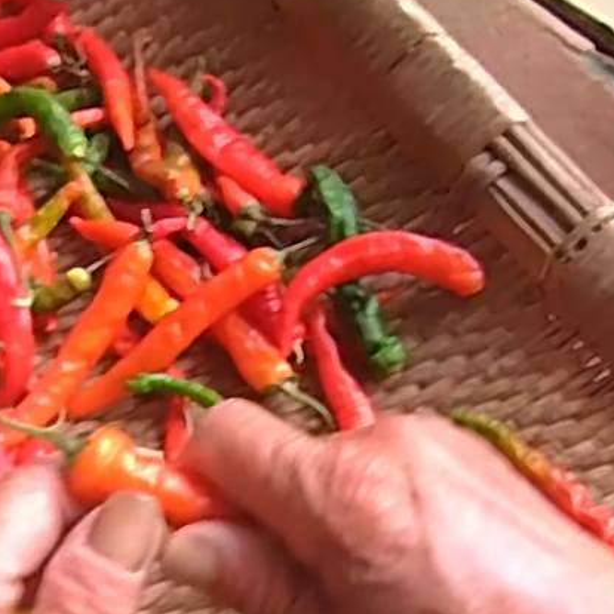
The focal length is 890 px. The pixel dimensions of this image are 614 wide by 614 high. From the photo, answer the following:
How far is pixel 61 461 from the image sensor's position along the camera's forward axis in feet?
0.69

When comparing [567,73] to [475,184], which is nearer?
[475,184]

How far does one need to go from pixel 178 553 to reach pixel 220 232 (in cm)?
18.6

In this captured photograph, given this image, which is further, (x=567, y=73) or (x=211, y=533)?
(x=567, y=73)

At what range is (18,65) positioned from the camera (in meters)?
0.43

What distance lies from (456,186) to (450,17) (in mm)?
1047

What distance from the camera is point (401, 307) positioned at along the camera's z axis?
35.6cm

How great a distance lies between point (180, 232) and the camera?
0.37 m

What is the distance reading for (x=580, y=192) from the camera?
32.4cm

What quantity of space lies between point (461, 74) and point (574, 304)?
0.10m

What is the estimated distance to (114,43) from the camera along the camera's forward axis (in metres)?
0.47

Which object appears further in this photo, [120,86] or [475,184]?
[120,86]

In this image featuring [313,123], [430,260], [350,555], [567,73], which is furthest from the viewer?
[567,73]

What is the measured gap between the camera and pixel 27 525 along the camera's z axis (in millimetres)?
199

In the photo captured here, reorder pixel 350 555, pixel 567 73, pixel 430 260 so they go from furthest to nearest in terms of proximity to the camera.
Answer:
pixel 567 73
pixel 430 260
pixel 350 555

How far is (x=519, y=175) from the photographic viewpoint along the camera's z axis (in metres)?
0.33

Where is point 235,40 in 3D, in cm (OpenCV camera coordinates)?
(-3.4, -12.6, 42.4)

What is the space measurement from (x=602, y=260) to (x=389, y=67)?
116mm

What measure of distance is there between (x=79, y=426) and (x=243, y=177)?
12.4cm

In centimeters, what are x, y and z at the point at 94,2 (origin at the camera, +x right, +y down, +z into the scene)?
(-11.6, -16.6, 48.1)

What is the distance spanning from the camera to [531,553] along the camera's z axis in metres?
0.20

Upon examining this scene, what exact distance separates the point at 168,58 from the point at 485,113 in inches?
7.08

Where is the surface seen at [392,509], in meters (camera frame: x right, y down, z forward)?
(0.018, 0.044, 0.194)
